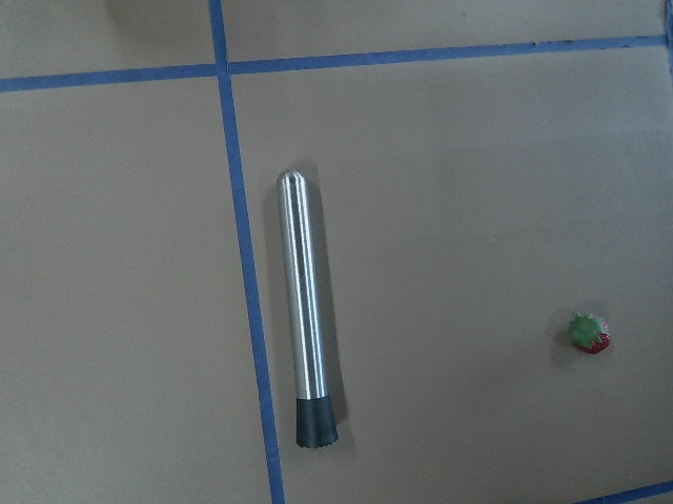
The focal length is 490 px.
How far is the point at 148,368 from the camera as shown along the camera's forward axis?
36.9 cm

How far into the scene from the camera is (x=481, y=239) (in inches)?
16.14

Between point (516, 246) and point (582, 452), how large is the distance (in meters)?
0.19

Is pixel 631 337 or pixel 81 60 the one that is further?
pixel 631 337

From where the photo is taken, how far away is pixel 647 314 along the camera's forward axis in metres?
0.43

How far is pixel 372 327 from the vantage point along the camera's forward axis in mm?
395

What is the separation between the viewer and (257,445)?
0.38 m

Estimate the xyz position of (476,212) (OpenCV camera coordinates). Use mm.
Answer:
(117, -36, 410)

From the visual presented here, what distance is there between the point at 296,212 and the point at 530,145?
0.692 ft

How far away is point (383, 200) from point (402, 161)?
0.04 m

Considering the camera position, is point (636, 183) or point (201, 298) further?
point (636, 183)

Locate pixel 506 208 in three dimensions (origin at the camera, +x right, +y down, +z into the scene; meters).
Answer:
(0.143, -0.039, 0.414)

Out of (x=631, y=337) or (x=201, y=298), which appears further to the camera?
(x=631, y=337)

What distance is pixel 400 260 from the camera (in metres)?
0.40

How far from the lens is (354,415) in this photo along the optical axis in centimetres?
39.1

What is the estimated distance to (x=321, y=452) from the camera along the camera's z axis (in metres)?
0.39

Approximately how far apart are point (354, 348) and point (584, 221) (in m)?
0.23

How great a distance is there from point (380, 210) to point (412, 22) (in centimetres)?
16.0

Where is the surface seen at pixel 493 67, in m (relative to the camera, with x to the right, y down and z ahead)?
(0.133, -0.159, 0.415)

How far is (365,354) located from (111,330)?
0.639 feet

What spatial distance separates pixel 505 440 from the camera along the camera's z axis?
409 mm
